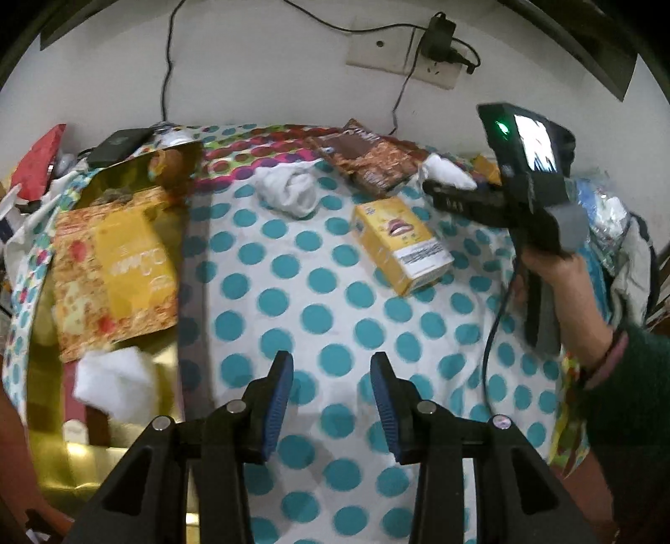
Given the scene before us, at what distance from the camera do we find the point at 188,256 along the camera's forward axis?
0.661 ft

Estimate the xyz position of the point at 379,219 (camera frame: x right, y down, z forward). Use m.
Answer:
(0.041, -0.059, 0.210)

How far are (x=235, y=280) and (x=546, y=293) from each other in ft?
0.858

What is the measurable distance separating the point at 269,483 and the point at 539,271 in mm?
234

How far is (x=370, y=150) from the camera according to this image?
0.263 metres

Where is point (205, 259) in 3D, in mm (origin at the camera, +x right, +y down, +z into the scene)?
(-110, -26, 205)

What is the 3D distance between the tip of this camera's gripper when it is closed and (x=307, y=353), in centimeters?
5.0

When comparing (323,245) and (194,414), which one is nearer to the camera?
(194,414)

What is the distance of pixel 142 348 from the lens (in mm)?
153

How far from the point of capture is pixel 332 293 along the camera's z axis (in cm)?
20.3

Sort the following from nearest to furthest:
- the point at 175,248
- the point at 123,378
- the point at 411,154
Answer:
the point at 123,378
the point at 175,248
the point at 411,154

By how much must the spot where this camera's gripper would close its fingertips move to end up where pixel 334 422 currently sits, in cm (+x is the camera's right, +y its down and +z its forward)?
(0.3, 5.3, 2.3)

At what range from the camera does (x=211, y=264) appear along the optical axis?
0.204 m

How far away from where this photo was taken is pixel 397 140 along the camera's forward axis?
362 millimetres

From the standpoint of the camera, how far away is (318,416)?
6.09 inches

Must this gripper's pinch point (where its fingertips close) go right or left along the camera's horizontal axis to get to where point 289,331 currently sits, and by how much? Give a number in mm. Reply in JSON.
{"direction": "left", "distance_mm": 30}

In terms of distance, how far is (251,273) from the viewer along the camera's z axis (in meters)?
0.204

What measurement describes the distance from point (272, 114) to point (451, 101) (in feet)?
0.961

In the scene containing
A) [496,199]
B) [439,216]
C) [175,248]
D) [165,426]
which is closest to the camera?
[165,426]

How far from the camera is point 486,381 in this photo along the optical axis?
177 millimetres

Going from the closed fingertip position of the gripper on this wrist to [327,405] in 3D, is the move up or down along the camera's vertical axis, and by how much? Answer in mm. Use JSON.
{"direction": "down", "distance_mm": 43}

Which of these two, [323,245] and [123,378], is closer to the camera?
[123,378]

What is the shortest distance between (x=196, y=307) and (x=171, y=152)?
0.494ft

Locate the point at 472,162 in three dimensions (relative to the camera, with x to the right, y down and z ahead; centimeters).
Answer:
(25.1, -22.4, 36.3)

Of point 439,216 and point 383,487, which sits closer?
point 383,487

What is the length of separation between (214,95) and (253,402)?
44.3 centimetres

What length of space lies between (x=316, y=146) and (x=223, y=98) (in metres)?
0.230
